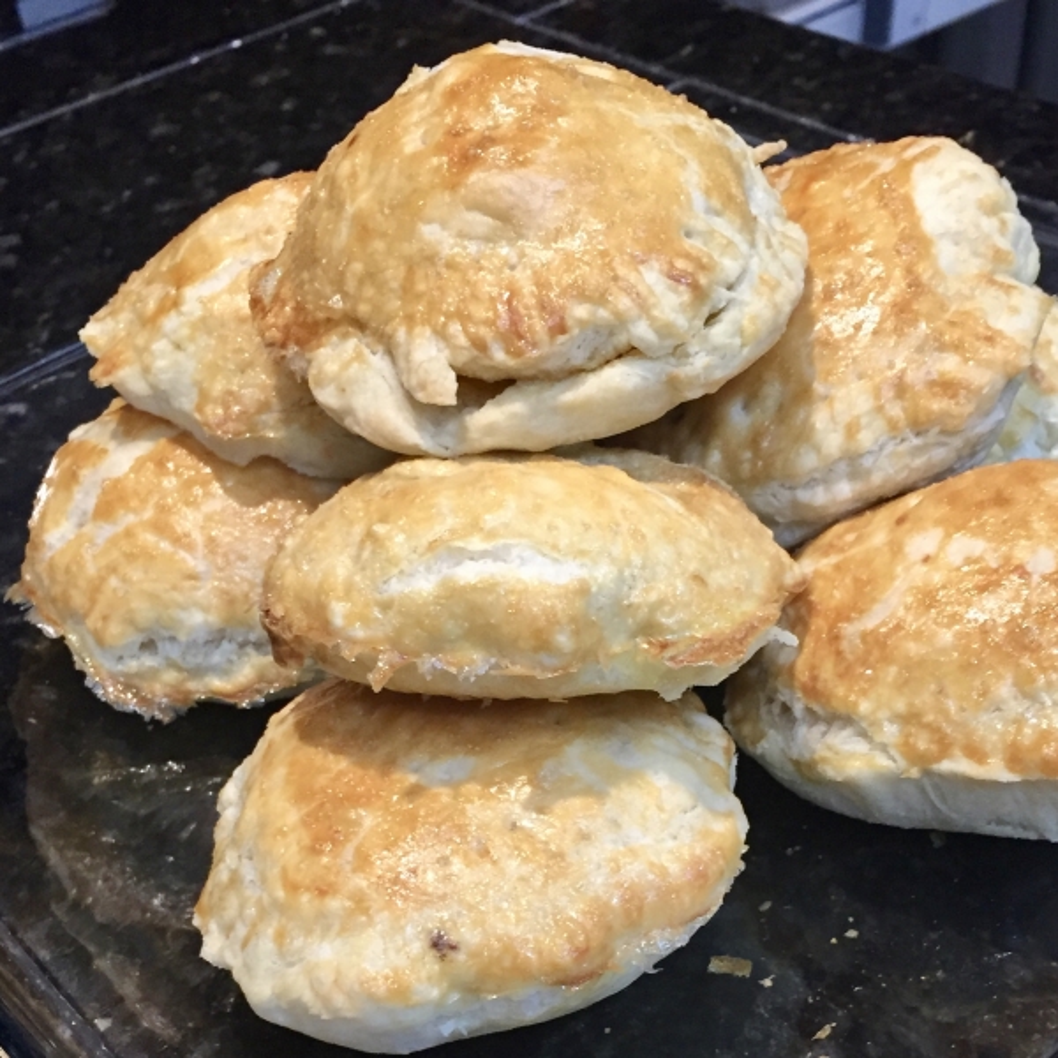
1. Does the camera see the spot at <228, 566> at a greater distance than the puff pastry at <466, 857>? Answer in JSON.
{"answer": true}
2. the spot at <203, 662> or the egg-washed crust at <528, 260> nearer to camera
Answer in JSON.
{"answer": "egg-washed crust at <528, 260>"}
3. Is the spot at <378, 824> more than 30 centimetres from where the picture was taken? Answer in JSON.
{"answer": true}
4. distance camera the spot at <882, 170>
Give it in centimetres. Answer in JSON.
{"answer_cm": 48.3}
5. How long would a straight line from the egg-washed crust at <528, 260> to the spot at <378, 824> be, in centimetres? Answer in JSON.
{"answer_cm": 11.7}
